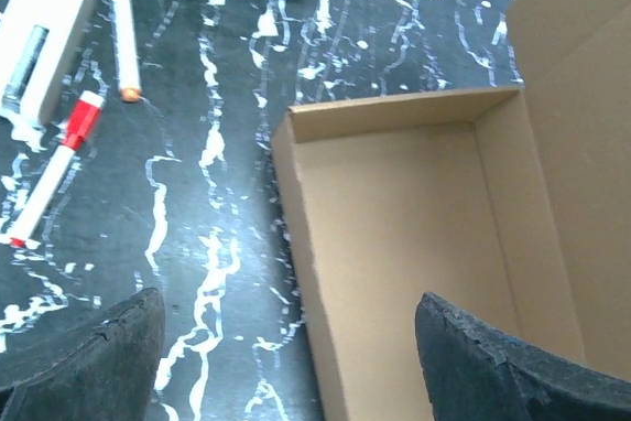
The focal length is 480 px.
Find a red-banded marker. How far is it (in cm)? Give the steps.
Location: (86, 112)
Opposite edges: (18, 247), (94, 93)
Size in the image = √((94 − 18)² + (247 − 93)²) = 172 px
Real size ≈ 11.2 cm
Depth = focal length × real size ÷ size in the image = 480 × 11.2 ÷ 172 = 31.3 cm
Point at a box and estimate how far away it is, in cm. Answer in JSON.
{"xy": [559, 201], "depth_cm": 32.6}
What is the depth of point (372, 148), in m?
0.38
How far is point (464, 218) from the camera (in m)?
0.39
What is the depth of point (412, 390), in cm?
36.2
